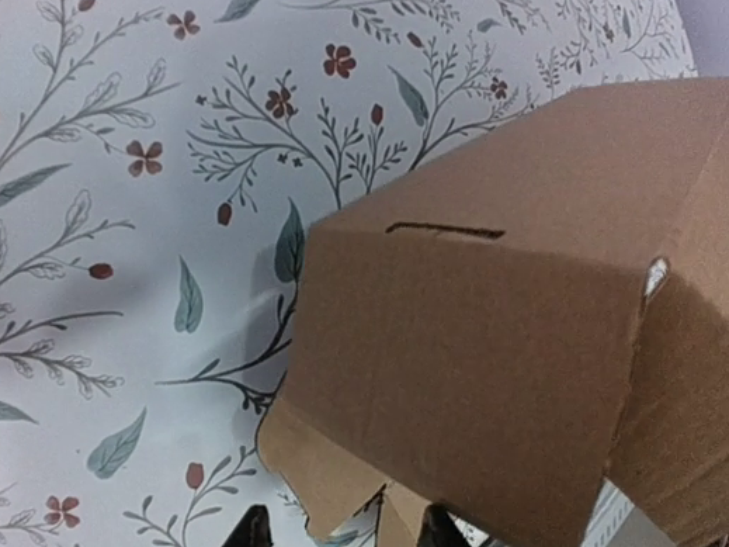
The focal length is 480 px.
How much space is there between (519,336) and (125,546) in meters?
0.167

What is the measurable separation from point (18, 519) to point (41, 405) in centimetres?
4.7

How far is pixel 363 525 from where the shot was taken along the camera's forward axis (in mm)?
210

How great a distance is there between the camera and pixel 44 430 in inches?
5.28

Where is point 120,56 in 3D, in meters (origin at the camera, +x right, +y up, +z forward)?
(-0.087, 0.078, 0.144)

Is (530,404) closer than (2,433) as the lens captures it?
Yes

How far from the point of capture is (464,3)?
236 millimetres

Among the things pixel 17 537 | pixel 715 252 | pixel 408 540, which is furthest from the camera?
pixel 408 540

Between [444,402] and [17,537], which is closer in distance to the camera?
[444,402]

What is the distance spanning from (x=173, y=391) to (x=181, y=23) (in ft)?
0.454

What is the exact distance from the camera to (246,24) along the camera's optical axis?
0.170 meters

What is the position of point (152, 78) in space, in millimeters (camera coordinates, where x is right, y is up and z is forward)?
(-76, 71, 152)

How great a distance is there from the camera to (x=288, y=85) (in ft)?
0.596

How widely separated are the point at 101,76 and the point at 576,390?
0.554ft

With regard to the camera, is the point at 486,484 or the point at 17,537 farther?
the point at 17,537

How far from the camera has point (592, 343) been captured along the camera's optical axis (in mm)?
66

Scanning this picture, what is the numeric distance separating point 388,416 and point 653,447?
0.197 ft

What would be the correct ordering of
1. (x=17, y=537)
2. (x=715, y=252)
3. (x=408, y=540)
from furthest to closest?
(x=408, y=540) → (x=17, y=537) → (x=715, y=252)

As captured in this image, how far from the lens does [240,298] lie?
0.573 ft

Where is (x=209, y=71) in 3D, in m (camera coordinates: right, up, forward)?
(-0.058, 0.077, 0.163)

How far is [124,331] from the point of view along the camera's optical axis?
0.495 ft

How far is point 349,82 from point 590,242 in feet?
0.500

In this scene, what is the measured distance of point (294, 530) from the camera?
0.190 m
